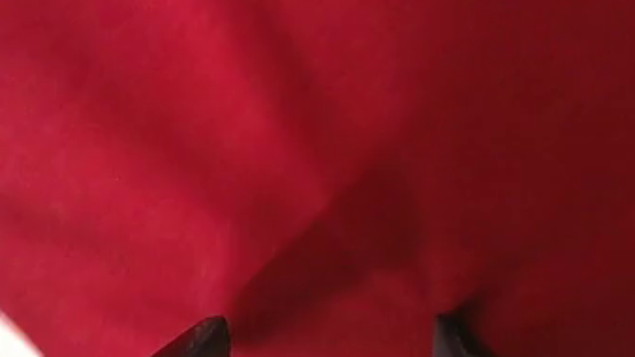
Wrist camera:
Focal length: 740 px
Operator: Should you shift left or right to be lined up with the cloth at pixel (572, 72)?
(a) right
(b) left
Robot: a
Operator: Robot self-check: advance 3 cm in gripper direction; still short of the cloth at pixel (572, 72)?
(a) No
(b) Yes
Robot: a
